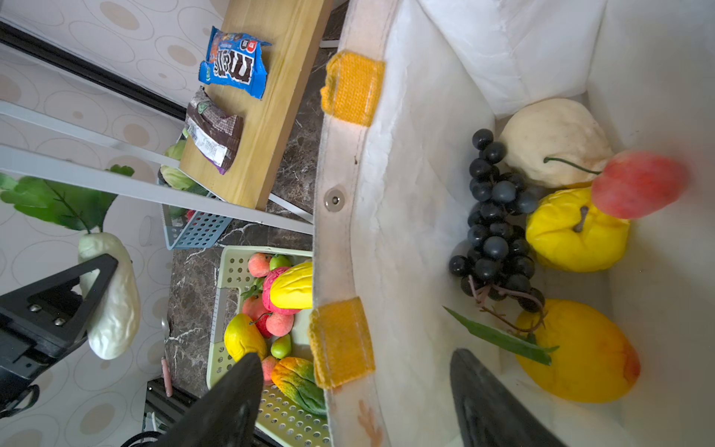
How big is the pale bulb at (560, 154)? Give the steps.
Actual span ≈ 7.5 cm
Edges: (524, 107), (582, 182)
Span in the image = sqrt((582 - 524)^2 + (182 - 107)^2) = 95 px
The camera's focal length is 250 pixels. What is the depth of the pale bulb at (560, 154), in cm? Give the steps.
Distance from the camera = focal length * actual span / span in the image = 250 * 7.5 / 95 = 19.7 cm
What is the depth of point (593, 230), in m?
0.183
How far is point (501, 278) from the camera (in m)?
0.205
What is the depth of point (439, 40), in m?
0.185
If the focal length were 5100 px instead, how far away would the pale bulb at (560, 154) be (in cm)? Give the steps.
Distance from the camera = focal length * actual span / span in the image = 5100 * 7.5 / 95 = 402.6 cm
